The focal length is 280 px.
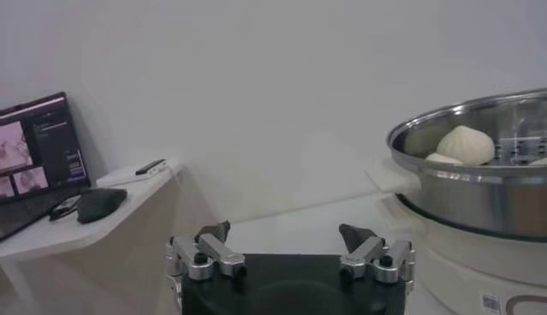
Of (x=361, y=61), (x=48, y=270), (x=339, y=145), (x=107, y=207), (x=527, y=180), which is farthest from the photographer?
(x=48, y=270)

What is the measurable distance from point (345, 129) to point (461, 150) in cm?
29.5

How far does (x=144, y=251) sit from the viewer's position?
2.747 feet

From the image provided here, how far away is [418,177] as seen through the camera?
0.326m

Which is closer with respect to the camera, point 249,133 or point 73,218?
point 73,218

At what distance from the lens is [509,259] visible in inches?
10.82

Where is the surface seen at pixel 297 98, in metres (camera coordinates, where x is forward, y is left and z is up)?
(0.674, -0.055, 0.143)

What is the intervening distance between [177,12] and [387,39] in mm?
483

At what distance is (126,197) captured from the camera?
1.800 ft

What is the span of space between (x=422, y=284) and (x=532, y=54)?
541mm

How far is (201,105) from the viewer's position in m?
0.702

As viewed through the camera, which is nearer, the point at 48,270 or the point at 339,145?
the point at 339,145

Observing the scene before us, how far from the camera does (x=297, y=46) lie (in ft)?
2.107

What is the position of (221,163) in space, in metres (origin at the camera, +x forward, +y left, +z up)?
(0.738, 0.139, -0.011)

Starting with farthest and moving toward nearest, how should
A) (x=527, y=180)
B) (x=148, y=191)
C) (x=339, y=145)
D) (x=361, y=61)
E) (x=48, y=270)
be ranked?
(x=48, y=270) → (x=339, y=145) → (x=361, y=61) → (x=148, y=191) → (x=527, y=180)

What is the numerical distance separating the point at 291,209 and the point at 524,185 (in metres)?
0.548

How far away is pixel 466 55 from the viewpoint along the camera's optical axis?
603mm

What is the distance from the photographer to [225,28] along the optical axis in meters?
0.648

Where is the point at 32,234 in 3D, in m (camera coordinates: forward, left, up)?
(0.507, 0.441, -0.137)

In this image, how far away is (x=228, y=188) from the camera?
0.756 metres

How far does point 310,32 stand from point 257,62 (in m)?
0.138

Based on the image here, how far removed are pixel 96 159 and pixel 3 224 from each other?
9.26 inches
